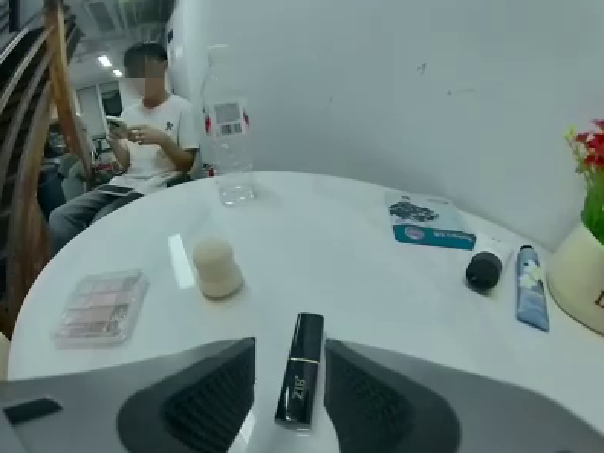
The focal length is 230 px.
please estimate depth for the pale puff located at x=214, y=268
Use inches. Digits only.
7.2
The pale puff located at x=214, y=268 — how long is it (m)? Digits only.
0.056
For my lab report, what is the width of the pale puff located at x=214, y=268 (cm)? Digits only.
3.6
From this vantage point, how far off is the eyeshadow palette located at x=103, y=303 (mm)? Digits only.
181
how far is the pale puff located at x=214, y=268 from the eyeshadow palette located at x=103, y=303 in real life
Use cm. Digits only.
12.6
